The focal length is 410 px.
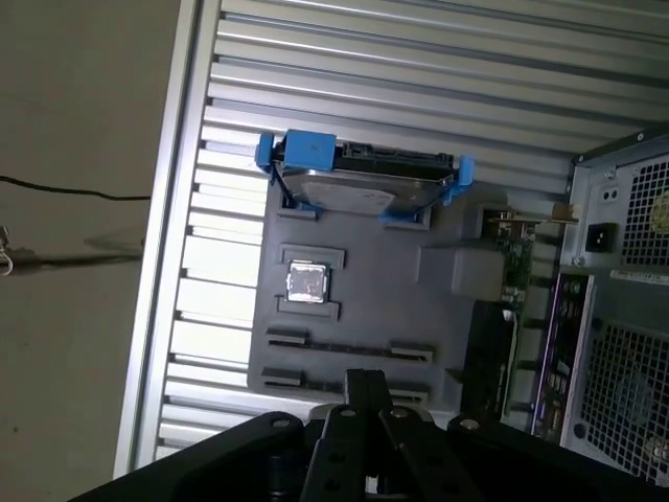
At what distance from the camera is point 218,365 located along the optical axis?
0.379m

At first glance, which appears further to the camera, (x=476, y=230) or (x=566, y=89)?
(x=566, y=89)

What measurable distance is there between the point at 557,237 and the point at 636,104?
0.142 metres

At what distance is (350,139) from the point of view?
375mm

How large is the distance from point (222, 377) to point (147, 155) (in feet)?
3.200

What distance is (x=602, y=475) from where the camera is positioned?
0.088 m

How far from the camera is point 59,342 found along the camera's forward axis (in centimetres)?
118.4

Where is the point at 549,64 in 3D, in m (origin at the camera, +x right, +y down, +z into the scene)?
(0.196, -0.175, 0.373)

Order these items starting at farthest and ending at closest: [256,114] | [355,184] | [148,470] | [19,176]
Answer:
1. [19,176]
2. [256,114]
3. [355,184]
4. [148,470]

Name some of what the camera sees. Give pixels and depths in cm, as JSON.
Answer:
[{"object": "square silver chip", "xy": [308, 283], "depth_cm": 35.8}]

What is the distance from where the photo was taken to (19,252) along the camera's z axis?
47.8 centimetres

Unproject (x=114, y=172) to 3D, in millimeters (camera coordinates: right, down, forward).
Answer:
(-627, -237, 1164)

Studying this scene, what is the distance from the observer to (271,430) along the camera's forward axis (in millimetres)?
106

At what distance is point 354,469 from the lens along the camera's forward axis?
0.086m

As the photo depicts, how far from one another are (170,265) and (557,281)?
350 mm

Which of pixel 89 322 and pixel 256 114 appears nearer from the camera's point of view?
pixel 256 114

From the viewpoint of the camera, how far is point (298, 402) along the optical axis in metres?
0.378

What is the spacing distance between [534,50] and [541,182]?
0.394 ft
